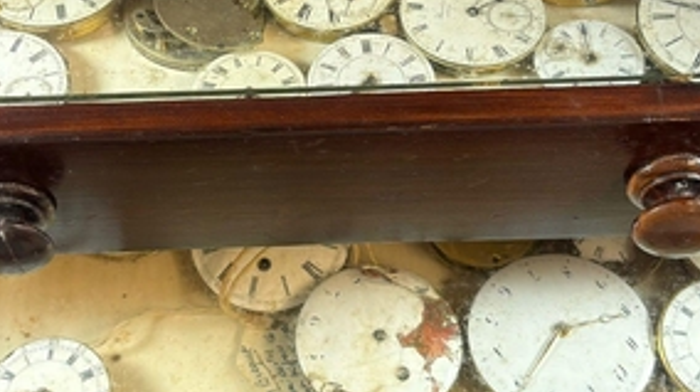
> For this image, is the pocket watch dial at column 560, row 338 less than 20 cm away from the camera? Answer yes or no.
No.
> Does the open drawer at column 356, row 390 lie beyond 80 cm of the camera? Answer yes or no.
No.
> How far does the surface at column 1, row 119 lie from the point of view of this shot? No need to be exact.
48 cm.
> How far does the surface at column 582, row 25 lie from the point of view of this shot? No need to be exact.
52 cm.
> how far is the pocket watch dial at column 560, row 338 from the open drawer at column 356, row 390 in real life
No need to be exact.
5 cm.
> Measure how far the surface at column 18, row 223 and the surface at column 582, row 25 are from each other. No need to be exact.
14 cm.
> the depth at the surface at column 205, row 329? No need to be exact.
56 cm.
> How far away does the surface at column 18, row 223 sit from the point where this was shot? No need to be exact.
49 cm.
